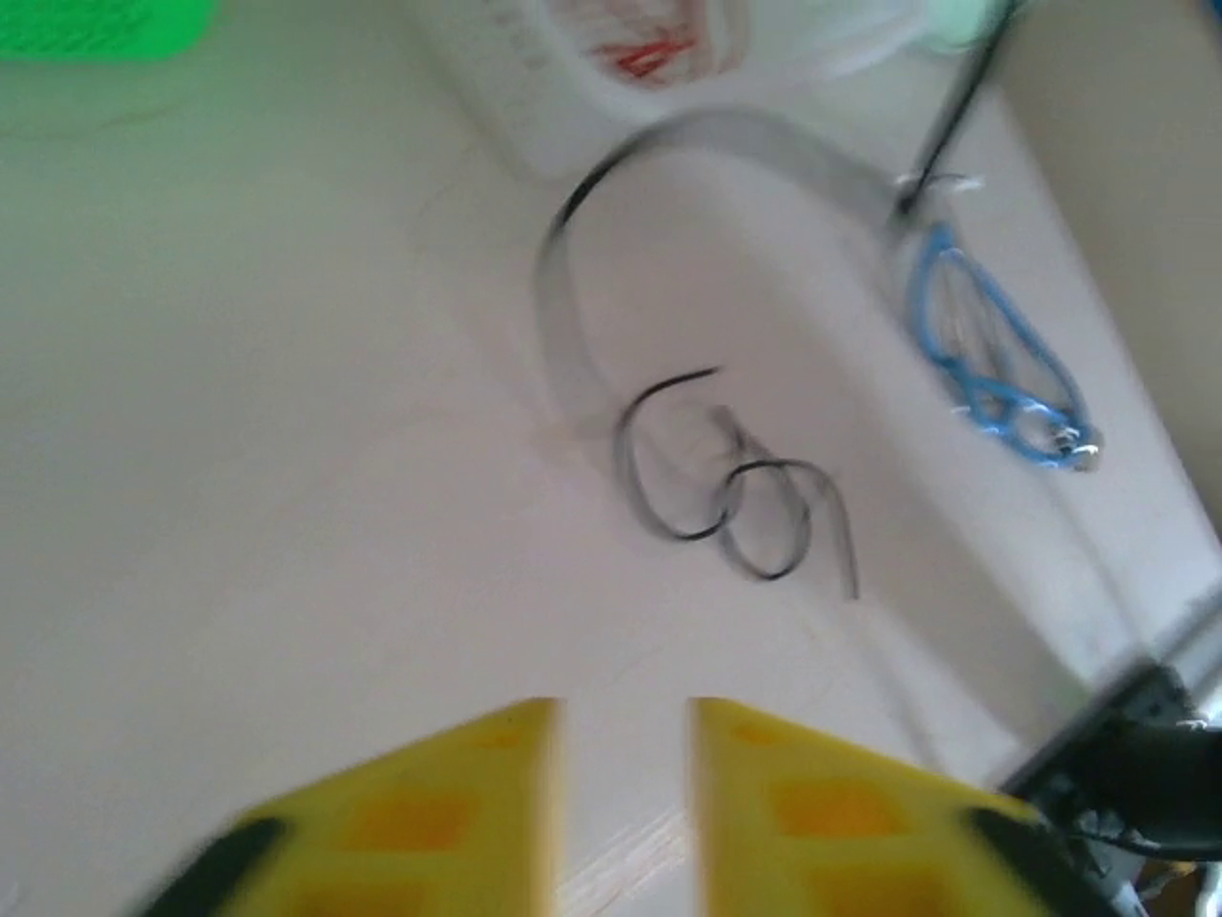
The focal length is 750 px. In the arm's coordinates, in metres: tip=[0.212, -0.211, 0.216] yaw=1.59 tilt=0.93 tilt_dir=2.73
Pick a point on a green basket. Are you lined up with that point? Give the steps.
Green basket: at (146, 37)
Spot straight below the gripper: (341, 746)
Offset right in the image ≈ -0.105 m
Offset up in the image ≈ 0.246 m
Image right, in the arm's axes = (cos(yaw), sin(yaw)) = (cos(1.59), sin(1.59)) = (-0.019, 1.000)
Image up, in the arm's axes = (-sin(yaw), cos(yaw)) = (-1.000, -0.019)
Move = offset right × image right + offset up × image up = -0.105 × (-0.019, 1.000) + 0.246 × (-1.000, -0.019) = (-0.244, -0.110) m
New position = tip + move = (0.212, -0.211) + (-0.244, -0.110) = (-0.032, -0.321) m
Length of the move = √((-0.244)² + (-0.110)²) = 0.268 m
Lined up (within 0.02 m)? 0.268 ≥ 0.02, so no
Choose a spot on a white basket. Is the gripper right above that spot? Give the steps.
White basket: at (562, 75)
Spot straight below the gripper: (341, 746)
Offset right in the image ≈ 0.033 m
Offset up in the image ≈ 0.229 m
Image right, in the arm's axes = (cos(yaw), sin(yaw)) = (cos(1.59), sin(1.59)) = (-0.019, 1.000)
Image up, in the arm's axes = (-sin(yaw), cos(yaw)) = (-1.000, -0.019)
Move = offset right × image right + offset up × image up = 0.033 × (-0.019, 1.000) + 0.229 × (-1.000, -0.019) = (-0.230, 0.029) m
New position = tip + move = (0.212, -0.211) + (-0.230, 0.029) = (-0.018, -0.182) m
Length of the move = √((-0.230)² + 0.029²) = 0.232 m
Lined up (within 0.02 m)? 0.232 ≥ 0.02, so no
